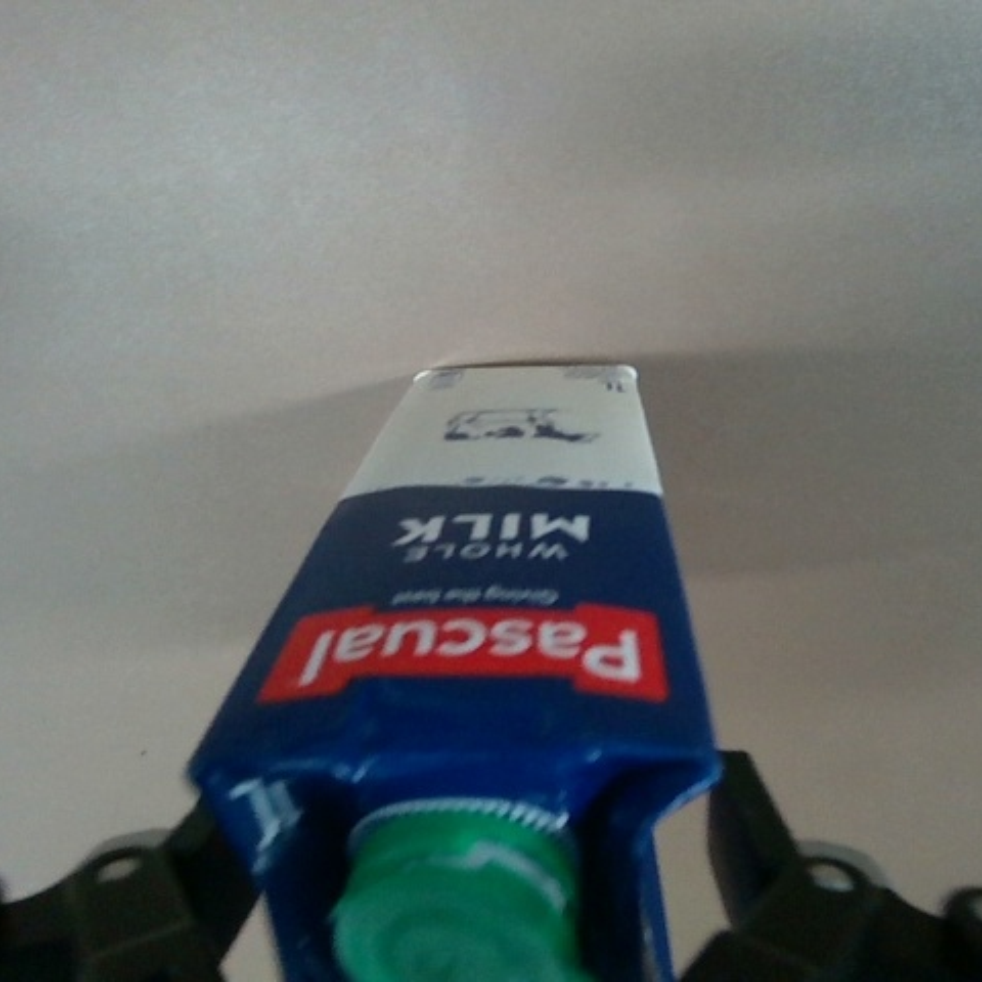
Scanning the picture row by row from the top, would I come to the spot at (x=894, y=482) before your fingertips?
yes
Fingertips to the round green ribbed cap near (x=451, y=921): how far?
72 millimetres
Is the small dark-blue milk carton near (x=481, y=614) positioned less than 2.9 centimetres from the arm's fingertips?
no
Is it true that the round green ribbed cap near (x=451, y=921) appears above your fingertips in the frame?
no
